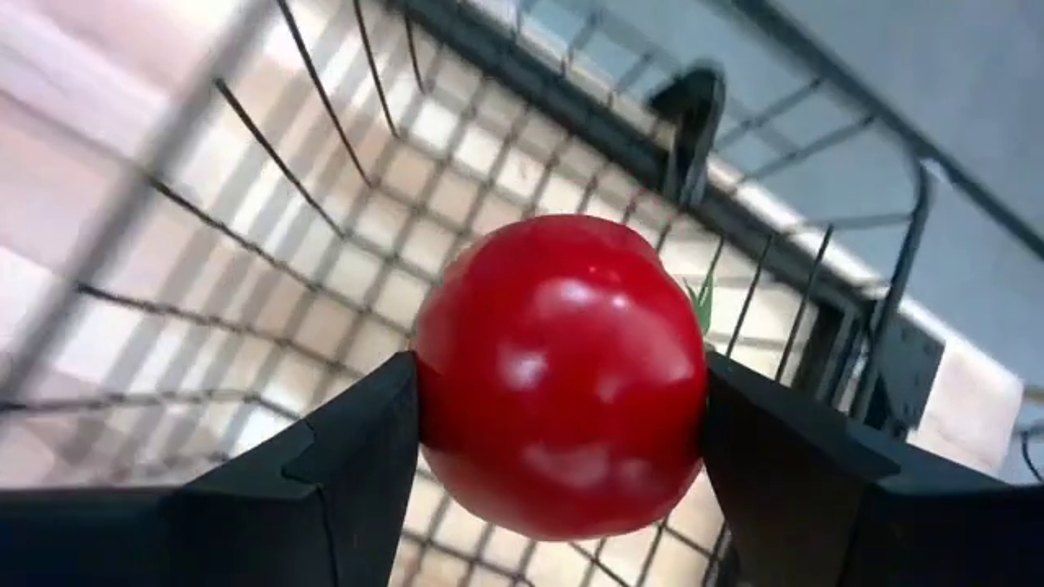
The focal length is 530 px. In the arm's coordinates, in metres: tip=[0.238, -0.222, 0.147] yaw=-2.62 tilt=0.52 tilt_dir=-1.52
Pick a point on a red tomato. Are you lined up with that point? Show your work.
Red tomato: pixel (560, 375)
Where the gripper would land: (569, 380)
Gap right in the picture ≈ -0.008 m
Gap up in the picture ≈ 0.002 m
Picture right, in the arm's axes = (cos(yaw), sin(yaw)) = (cos(-2.62), sin(-2.62)) = (-0.867, -0.498)
Picture up, in the arm's axes = (-sin(yaw), cos(yaw)) = (0.498, -0.867)
Move = gap right × picture right + gap up × picture up = -0.008 × (-0.867, -0.498) + 0.002 × (0.498, -0.867) = (0.008, 0.002) m
Target = tip + move = (0.238, -0.222) + (0.008, 0.002) = (0.246, -0.220) m
Distance to move = √(0.008² + 0.002²) = 0.008 m
Lined up (within 0.02 m)? 0.008 < 0.02, so yes
